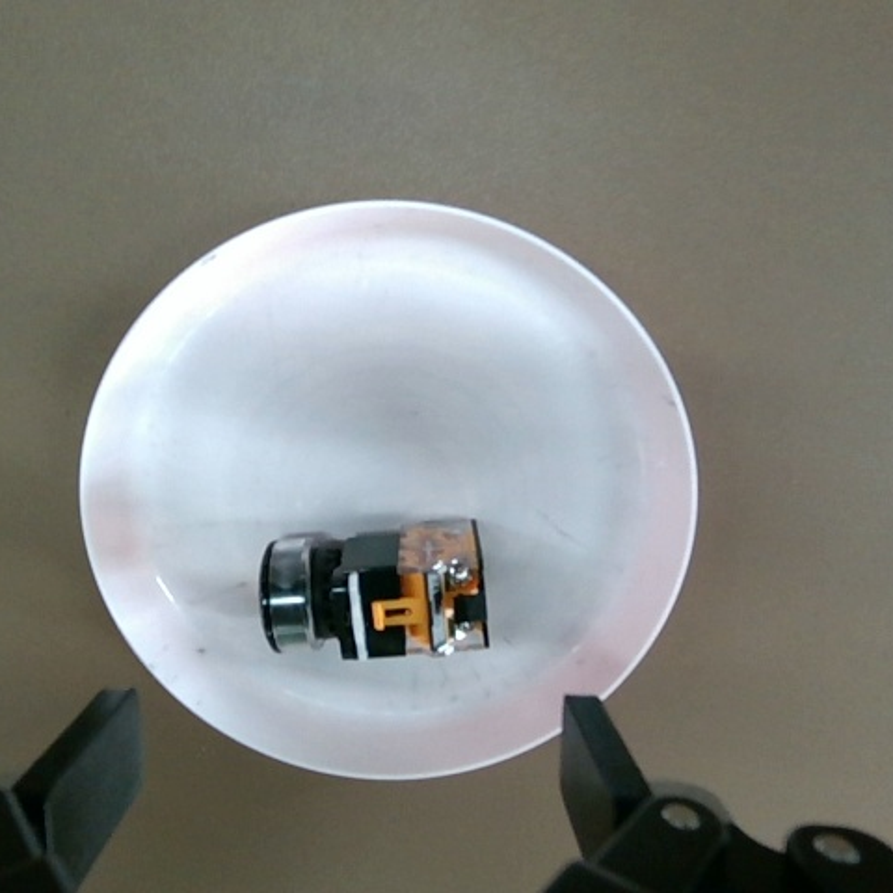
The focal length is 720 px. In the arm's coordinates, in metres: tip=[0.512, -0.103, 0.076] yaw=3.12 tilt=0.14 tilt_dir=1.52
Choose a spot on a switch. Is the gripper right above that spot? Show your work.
Switch: at (378, 596)
Spot straight below the gripper: (365, 620)
Gap right in the picture ≈ 0.004 m
Gap up in the picture ≈ 0.006 m
Picture right, in the arm's axes = (cos(yaw), sin(yaw)) = (cos(3.12), sin(3.12)) = (-1.000, 0.022)
Picture up, in the arm's axes = (-sin(yaw), cos(yaw)) = (-0.022, -1.000)
Move = gap right · picture right + gap up · picture up = 0.004 · (-1.000, 0.022) + 0.006 · (-0.022, -1.000) = (-0.004, -0.006) m
New position = tip + move = (0.512, -0.103) + (-0.004, -0.006) = (0.508, -0.109) m
Distance to move = √((-0.004)² + (-0.006)²) = 0.007 m
Lined up (within 0.02 m)? 0.007 < 0.02, so yes
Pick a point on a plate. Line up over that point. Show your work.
Plate: at (384, 356)
Spot straight below the gripper: (365, 620)
Gap right in the picture ≈ 0.006 m
Gap up in the picture ≈ 0.070 m
Picture right, in the arm's axes = (cos(yaw), sin(yaw)) = (cos(3.12), sin(3.12)) = (-1.000, 0.022)
Picture up, in the arm's axes = (-sin(yaw), cos(yaw)) = (-0.022, -1.000)
Move = gap right · picture right + gap up · picture up = 0.006 · (-1.000, 0.022) + 0.070 · (-0.022, -1.000) = (-0.008, -0.070) m
New position = tip + move = (0.512, -0.103) + (-0.008, -0.070) = (0.504, -0.173) m
Distance to move = √((-0.008)² + (-0.070)²) = 0.070 m
Lined up before the move (within 0.02 m)? 0.070 ≥ 0.02, so no
